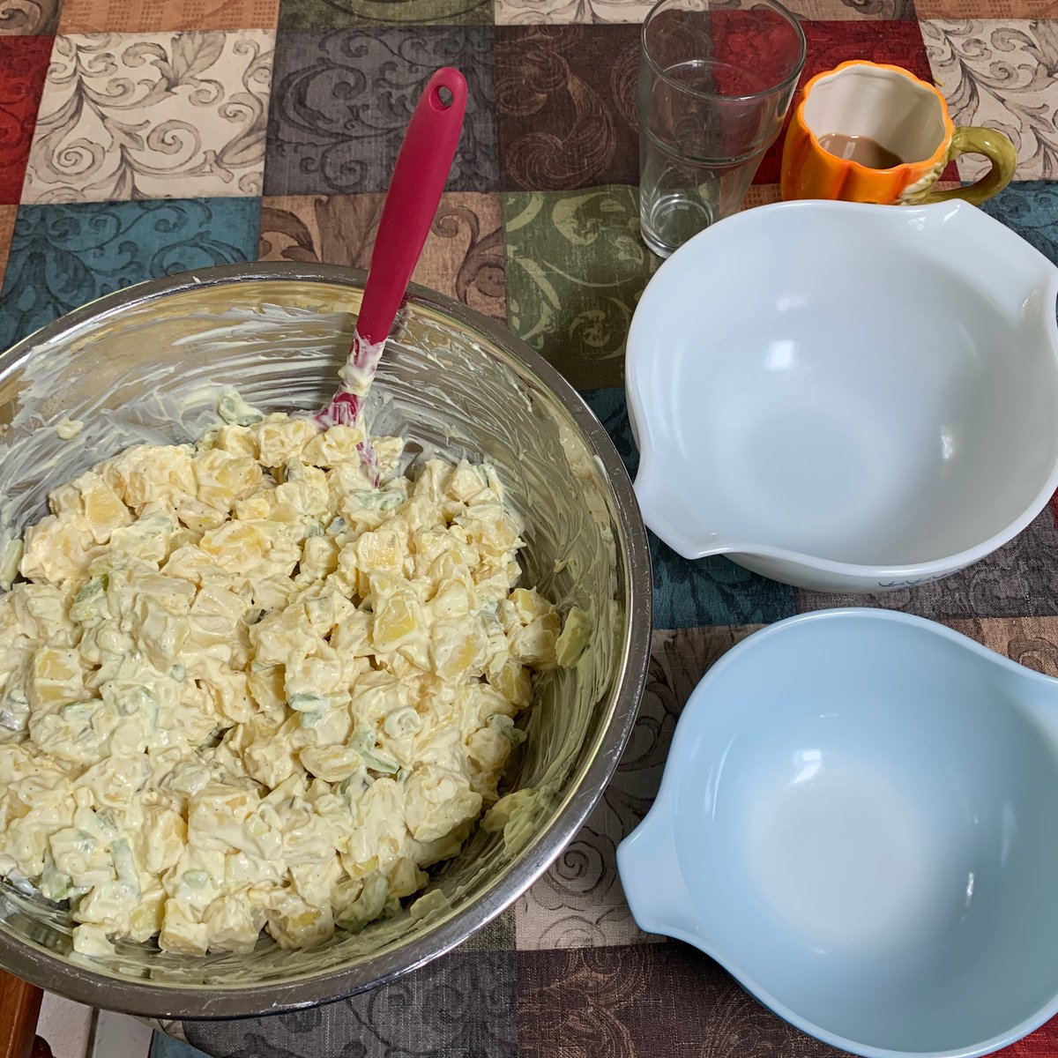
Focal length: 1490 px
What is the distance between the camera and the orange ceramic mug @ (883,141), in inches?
37.0 inches, roughly.

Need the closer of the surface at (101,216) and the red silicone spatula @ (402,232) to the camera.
Looks like the red silicone spatula @ (402,232).

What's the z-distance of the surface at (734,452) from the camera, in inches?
Roughly 34.6 inches.

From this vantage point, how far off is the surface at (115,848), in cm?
72.3 centimeters, roughly.

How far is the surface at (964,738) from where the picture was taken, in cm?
I'd say 80.3 centimeters.

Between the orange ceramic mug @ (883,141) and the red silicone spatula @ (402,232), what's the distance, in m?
roughly 0.364 meters

